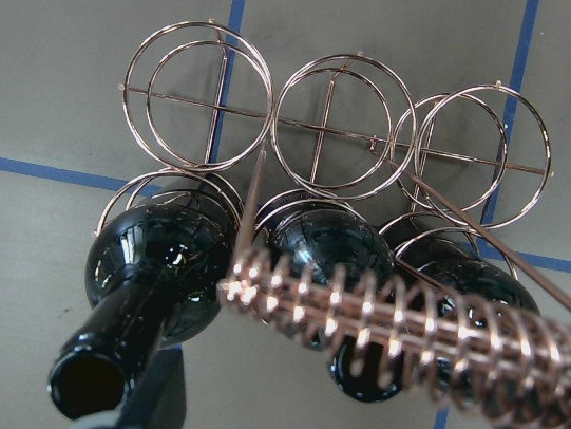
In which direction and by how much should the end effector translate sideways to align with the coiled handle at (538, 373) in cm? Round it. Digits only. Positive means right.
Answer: 3
